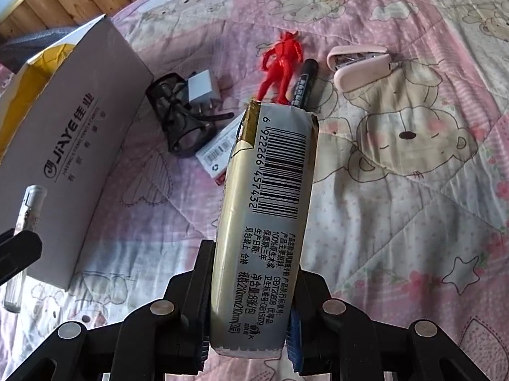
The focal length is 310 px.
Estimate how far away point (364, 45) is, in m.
0.263
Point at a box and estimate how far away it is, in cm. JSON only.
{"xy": [54, 130], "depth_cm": 26.5}
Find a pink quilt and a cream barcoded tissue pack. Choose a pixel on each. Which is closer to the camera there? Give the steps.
Pink quilt: at (500, 227), depth ≈ 15.0 cm
Cream barcoded tissue pack: at (270, 169), depth ≈ 8.1 cm
Comparison: 8.1 < 15.0
Closer to the camera: cream barcoded tissue pack
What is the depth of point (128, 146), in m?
0.350
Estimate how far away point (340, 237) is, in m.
0.198
